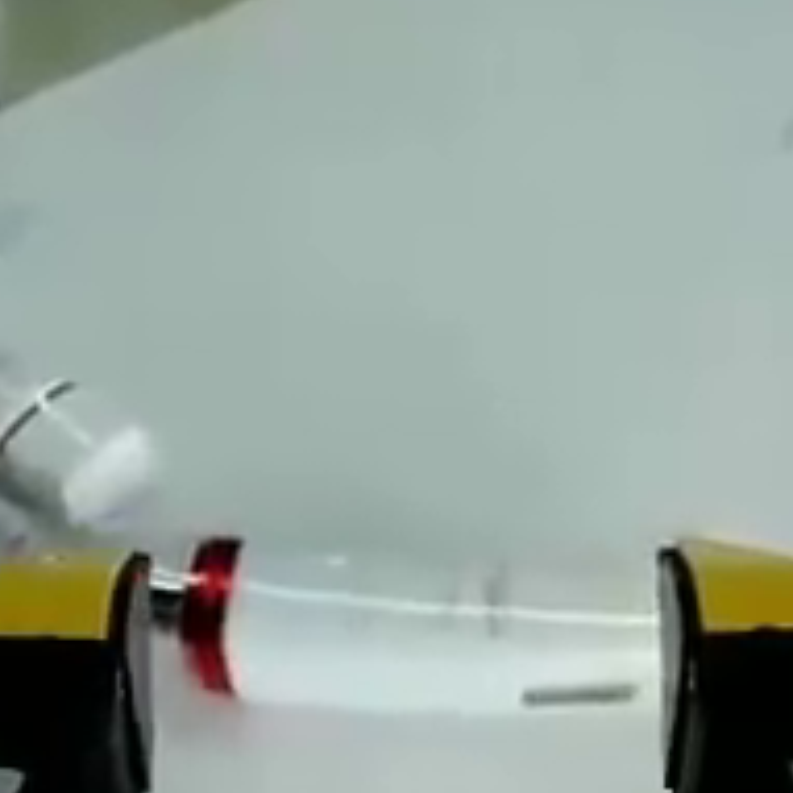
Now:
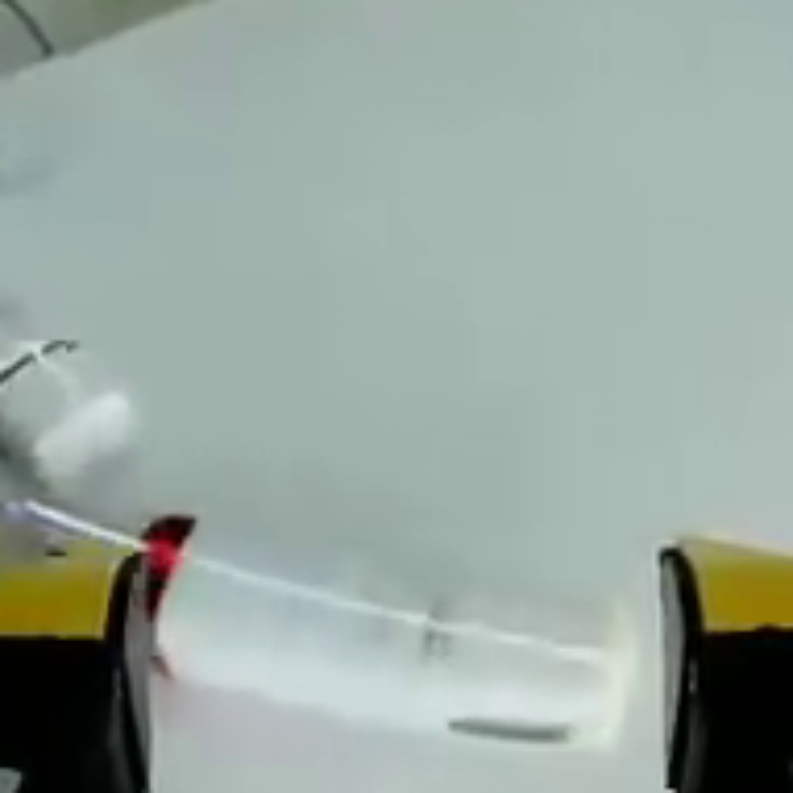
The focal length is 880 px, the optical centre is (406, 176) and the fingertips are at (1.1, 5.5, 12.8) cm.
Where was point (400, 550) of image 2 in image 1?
[429, 546]
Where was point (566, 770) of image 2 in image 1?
[598, 751]
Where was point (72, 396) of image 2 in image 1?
[83, 438]
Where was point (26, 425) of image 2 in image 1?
[47, 472]
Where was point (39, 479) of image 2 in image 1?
[71, 524]
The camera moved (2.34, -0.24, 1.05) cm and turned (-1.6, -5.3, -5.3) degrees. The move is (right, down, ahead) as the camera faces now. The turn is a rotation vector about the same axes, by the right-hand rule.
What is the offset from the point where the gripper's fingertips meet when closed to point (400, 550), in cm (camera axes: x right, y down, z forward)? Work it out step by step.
Same point in image 1: (429, 546)
Lens distortion: large, but it mostly cancels out here
With the camera's turn undone = (429, 546) rotated by (1.6, 5.3, 5.3) degrees = (477, 523)
Shift in x = 477 - 400 = 77 px
Pixels from centre = 477 - 406 = 71 px
Depth = (focal length × move right - pixels from centre × move ahead) / shift = (880 × 2.34 - 71 × 1.05) / 77 = (2059.2 - 74.55) / 77 = 1984.65 / 77 = 25.8 cm
Right of the camera ≈ -0.2 cm
Down from the camera ≈ 11.7 cm
Offset = (right, down, depth) - fingertips = (-0.2, 11.7, 25.8) - (1.1, 5.5, 12.8) = (-1.3, 6.2, 13.0) cm
Between the fingers? no
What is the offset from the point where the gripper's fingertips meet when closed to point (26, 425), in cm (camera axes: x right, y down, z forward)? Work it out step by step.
Same point in image 1: (47, 472)
Lens distortion: large, but it mostly cancels out here
With the camera's turn undone = (47, 472) rotated by (1.6, 5.3, 5.3) degrees = (118, 406)
Shift in x = 118 - 26 = 92 px
Pixels from centre = 118 - 406 = -288 px
Depth = (focal length × move right - pixels from centre × move ahead) / shift = (880 × 2.34 - (-288) × 1.05) / 92 = (2059.2 - (-302.4)) / 92 = 2361.6 / 92 = 25.7 cm
Right of the camera ≈ -12.2 cm
Down from the camera ≈ 8.1 cm
Offset = (right, down, depth) - fingertips = (-12.2, 8.1, 25.7) - (1.1, 5.5, 12.8) = (-13.3, 2.6, 12.9) cm
Between the fingers? no
